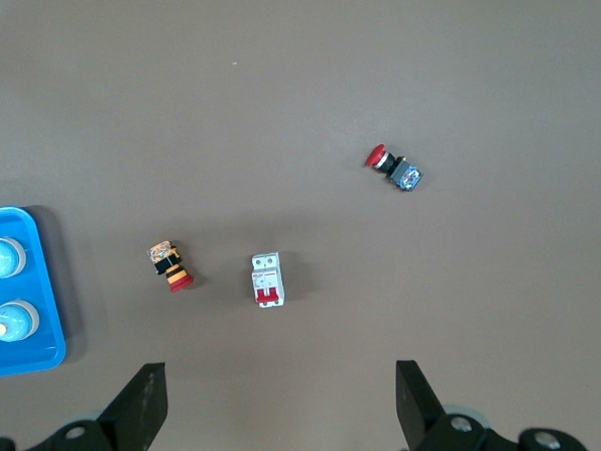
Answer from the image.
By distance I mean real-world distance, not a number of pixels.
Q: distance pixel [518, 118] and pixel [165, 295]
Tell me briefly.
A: 61.4 cm or so.
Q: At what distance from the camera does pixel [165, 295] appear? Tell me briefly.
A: Roughly 63.2 cm.
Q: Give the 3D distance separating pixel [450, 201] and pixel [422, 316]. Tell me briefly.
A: 18.9 cm or so.
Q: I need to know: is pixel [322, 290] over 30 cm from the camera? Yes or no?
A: Yes.
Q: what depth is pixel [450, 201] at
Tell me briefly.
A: Estimated at 60.0 cm.
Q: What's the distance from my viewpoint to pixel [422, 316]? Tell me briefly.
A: 62.6 cm.
